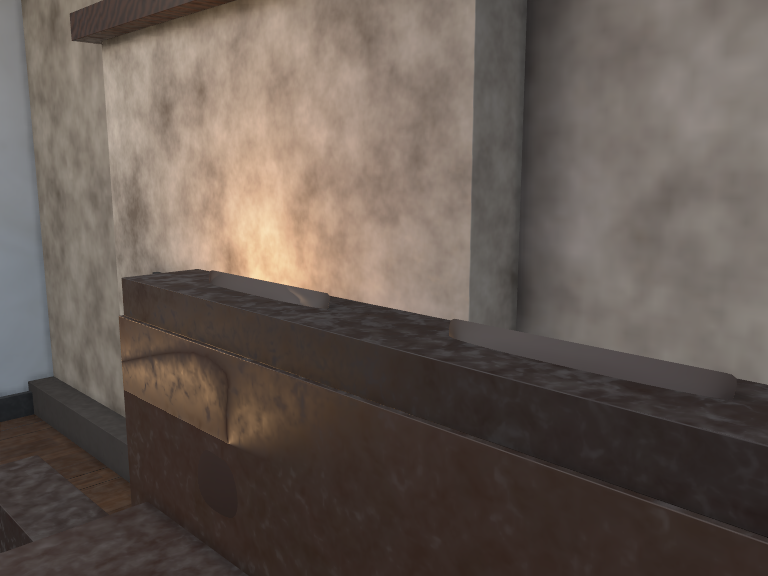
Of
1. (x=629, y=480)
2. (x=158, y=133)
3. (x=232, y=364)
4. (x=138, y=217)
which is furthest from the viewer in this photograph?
(x=138, y=217)

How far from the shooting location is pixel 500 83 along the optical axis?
4.900ft

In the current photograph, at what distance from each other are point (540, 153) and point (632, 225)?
0.880 feet

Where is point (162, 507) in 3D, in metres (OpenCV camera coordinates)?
(-0.558, 0.553, 1.750)

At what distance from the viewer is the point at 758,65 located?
1214mm

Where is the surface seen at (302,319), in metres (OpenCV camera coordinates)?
(-0.152, 0.059, 1.296)

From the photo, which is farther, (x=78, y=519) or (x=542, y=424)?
(x=78, y=519)

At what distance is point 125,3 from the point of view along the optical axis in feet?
7.542

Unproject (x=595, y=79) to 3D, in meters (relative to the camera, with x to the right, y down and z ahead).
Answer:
(0.436, -0.430, 1.433)

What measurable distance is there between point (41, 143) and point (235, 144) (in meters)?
2.166

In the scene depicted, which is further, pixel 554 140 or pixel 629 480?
pixel 554 140

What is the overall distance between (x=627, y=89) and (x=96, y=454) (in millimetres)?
2929

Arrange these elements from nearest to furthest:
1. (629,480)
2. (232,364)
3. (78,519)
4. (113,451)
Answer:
(629,480)
(232,364)
(78,519)
(113,451)

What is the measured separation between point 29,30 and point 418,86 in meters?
2.989

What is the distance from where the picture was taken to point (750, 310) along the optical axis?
1.273m

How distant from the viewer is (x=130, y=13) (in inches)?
89.87

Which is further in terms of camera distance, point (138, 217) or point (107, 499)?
point (107, 499)

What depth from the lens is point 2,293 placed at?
3781 mm

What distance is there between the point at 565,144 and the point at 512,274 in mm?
315

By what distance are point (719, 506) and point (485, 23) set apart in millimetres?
1048

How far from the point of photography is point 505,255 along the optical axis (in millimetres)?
1585

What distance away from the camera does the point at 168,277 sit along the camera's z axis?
178.2 cm

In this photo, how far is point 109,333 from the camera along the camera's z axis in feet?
11.074
